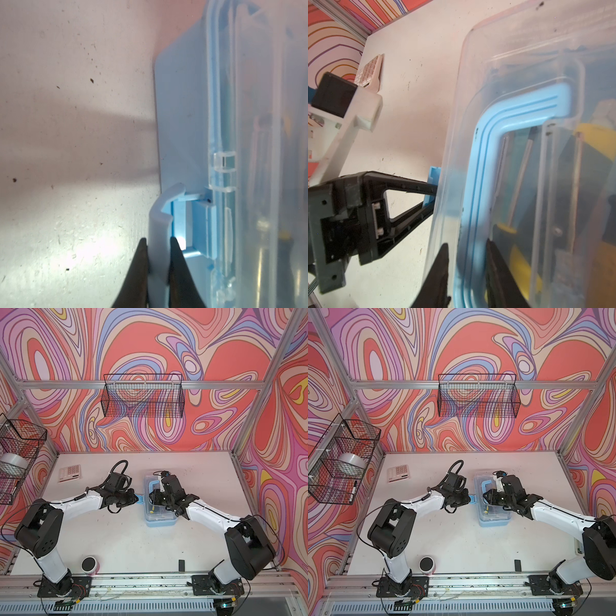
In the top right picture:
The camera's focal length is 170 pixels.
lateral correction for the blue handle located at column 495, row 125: Right
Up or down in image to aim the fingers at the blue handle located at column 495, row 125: Up
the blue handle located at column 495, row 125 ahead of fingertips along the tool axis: 3.6 cm
